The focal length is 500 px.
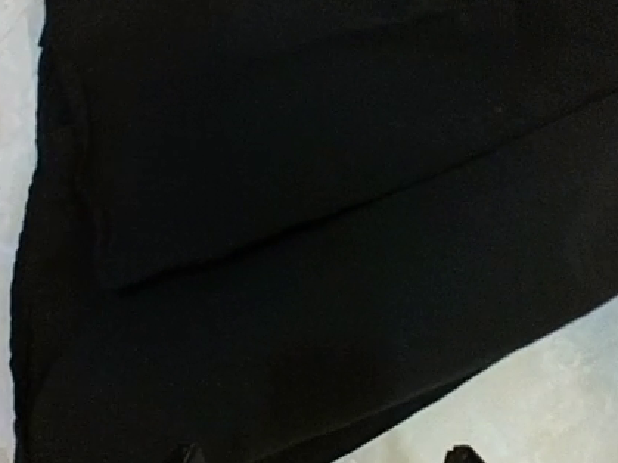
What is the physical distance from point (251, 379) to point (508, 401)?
117 millimetres

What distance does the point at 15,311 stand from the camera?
7.27 inches

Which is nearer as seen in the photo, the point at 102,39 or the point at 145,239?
the point at 145,239

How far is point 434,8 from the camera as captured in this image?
209 millimetres

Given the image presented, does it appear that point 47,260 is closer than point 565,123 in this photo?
No

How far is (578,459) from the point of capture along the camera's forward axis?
0.648 feet

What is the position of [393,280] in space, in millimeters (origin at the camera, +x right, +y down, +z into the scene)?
(28, 17, 168)

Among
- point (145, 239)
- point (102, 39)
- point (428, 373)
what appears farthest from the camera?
point (102, 39)

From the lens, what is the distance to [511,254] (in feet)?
0.54

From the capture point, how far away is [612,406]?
0.20 m

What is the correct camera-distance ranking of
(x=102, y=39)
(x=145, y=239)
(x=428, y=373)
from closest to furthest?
(x=428, y=373), (x=145, y=239), (x=102, y=39)

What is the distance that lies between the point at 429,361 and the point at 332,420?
3.9 cm

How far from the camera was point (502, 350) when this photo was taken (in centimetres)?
16.6

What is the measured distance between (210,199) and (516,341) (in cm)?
12.5

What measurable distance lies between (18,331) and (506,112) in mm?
213

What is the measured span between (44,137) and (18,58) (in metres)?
0.07

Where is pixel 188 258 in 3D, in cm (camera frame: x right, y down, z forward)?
(-4.5, 1.0, 18.2)

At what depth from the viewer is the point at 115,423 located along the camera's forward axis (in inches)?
6.35

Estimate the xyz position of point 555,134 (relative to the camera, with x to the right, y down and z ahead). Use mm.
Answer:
(92, -36, 169)

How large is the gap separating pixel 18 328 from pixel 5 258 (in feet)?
0.17

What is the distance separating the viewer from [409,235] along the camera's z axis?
0.560 ft

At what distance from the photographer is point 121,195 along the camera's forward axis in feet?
0.65
